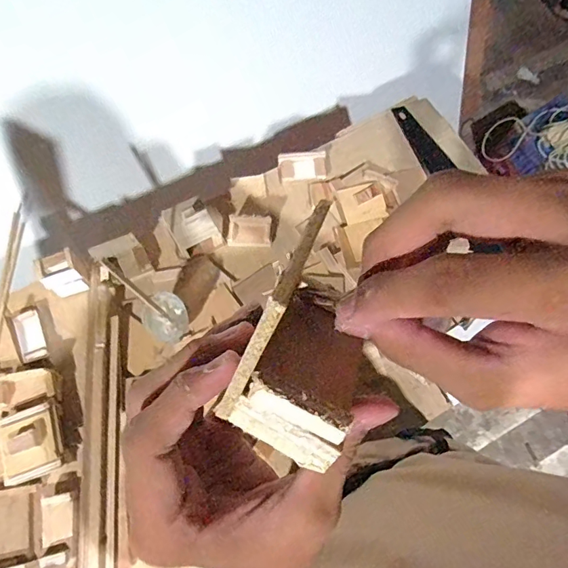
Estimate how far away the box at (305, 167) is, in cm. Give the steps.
Opposite edges: (277, 167), (326, 164)
Real size ≈ 9.2 cm
Size in pixels = sqrt((326 - 277)^2 + (167 - 164)^2) = 49 px
Focal length ≈ 440 px
Distance from the camera = focal length * real size / size in pixels = 440 * 9.2 / 49 = 82.6 cm
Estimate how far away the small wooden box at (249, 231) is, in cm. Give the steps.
Opposite edges: (228, 231), (271, 231)
Real size ≈ 7.6 cm
Size in pixels = 271 - 228 = 43 px
Distance from the camera = focal length * real size / size in pixels = 440 * 7.6 / 43 = 77.8 cm
